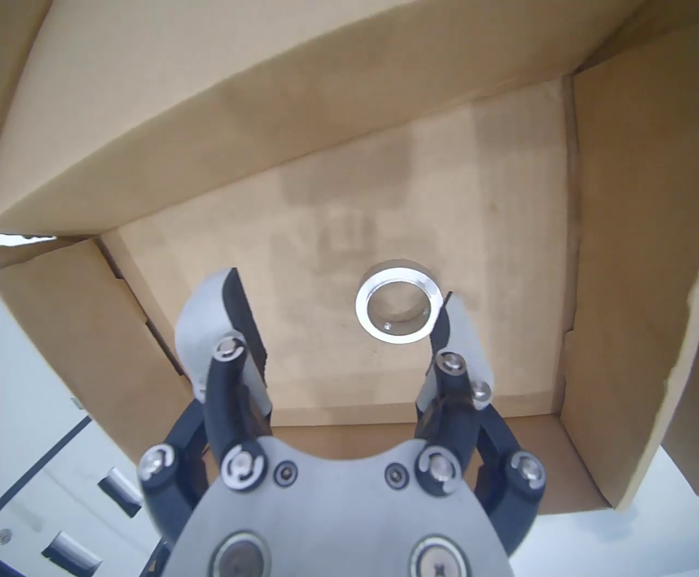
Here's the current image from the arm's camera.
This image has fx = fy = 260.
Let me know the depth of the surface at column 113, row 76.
3.6 inches
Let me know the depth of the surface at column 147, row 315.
8.2 inches
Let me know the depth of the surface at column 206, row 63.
3.0 inches
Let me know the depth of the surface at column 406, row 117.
4.6 inches
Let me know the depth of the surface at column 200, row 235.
6.6 inches
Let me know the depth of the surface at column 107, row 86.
3.6 inches
